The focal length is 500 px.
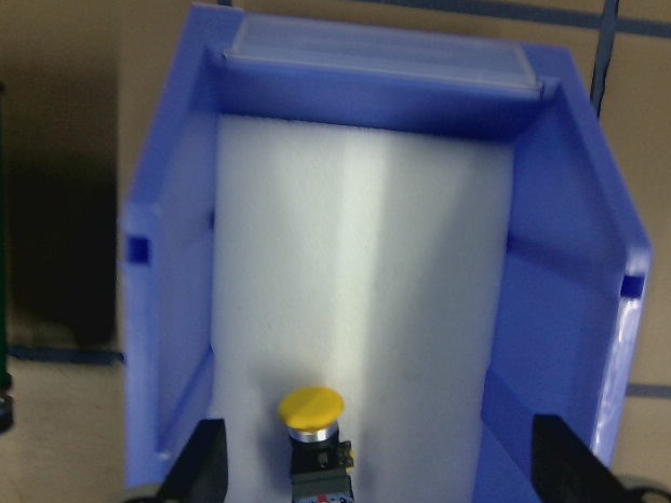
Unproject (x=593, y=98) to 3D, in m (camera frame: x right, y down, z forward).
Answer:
(0.166, -0.098, 0.320)

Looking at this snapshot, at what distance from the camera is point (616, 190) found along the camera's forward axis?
0.694 ft

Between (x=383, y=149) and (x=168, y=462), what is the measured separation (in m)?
0.191

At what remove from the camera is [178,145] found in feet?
0.671

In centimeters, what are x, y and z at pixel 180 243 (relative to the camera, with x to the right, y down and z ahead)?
(-6.7, -0.4, 21.8)

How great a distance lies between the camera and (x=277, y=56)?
0.241 meters

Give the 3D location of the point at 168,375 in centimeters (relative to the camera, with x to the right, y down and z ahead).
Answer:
(-6.9, 5.1, 20.9)

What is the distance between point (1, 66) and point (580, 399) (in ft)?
1.189

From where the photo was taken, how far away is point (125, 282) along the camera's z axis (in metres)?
0.184

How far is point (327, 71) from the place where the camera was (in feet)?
0.795

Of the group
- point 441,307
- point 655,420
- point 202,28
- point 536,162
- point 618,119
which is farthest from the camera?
point 655,420

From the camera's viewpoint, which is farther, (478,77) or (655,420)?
(655,420)

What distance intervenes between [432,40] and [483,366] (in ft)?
0.632

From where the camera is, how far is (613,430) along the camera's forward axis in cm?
20.7

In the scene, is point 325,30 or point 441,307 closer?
point 325,30

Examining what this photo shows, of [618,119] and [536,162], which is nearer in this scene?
[536,162]

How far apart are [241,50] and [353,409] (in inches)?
8.40

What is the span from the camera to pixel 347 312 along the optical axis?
0.300 metres

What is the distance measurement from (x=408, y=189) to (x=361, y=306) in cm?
7.4

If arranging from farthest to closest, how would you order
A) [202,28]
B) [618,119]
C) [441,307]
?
[618,119], [441,307], [202,28]

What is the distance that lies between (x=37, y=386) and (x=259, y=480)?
0.529ft

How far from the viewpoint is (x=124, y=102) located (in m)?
0.306

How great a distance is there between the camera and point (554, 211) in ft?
0.820
